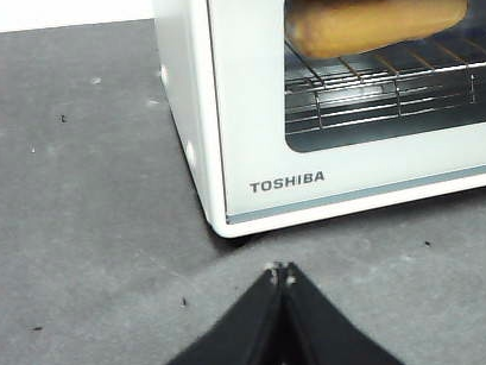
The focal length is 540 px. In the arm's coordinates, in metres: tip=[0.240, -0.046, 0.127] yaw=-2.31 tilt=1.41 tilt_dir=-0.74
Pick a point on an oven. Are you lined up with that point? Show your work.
Oven: at (250, 65)
Going straight down, the gripper lands: below the picture
Offset right in the picture ≈ -0.015 m
Offset up in the picture ≈ 0.150 m
Picture right, in the arm's axes = (cos(yaw), sin(yaw)) = (cos(-2.31), sin(-2.31)) = (-0.674, -0.739)
Picture up, in the arm's axes = (-sin(yaw), cos(yaw)) = (0.739, -0.674)
Move = offset right · picture right + offset up · picture up = -0.015 · (-0.674, -0.739) + 0.150 · (0.739, -0.674) = (0.121, -0.090) m
Goal = tip + move = (0.240, -0.046) + (0.121, -0.090) = (0.361, -0.136) m
Distance to move = √(0.121² + (-0.090)²) = 0.151 m
Lined up (within 0.02 m)? 0.151 ≥ 0.02, so no
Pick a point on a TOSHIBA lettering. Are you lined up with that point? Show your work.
TOSHIBA lettering: at (288, 182)
Going straight down, the gripper lands: below the picture
Offset right in the picture ≈ 0.002 m
Offset up in the picture ≈ 0.160 m
Picture right, in the arm's axes = (cos(yaw), sin(yaw)) = (cos(-2.31), sin(-2.31)) = (-0.674, -0.739)
Picture up, in the arm's axes = (-sin(yaw), cos(yaw)) = (0.739, -0.674)
Move = offset right · picture right + offset up · picture up = 0.002 · (-0.674, -0.739) + 0.160 · (0.739, -0.674) = (0.117, -0.109) m
Goal = tip + move = (0.240, -0.046) + (0.117, -0.109) = (0.357, -0.155) m
Distance to move = √(0.117² + (-0.109)²) = 0.160 m
Lined up (within 0.02 m)? 0.160 ≥ 0.02, so no
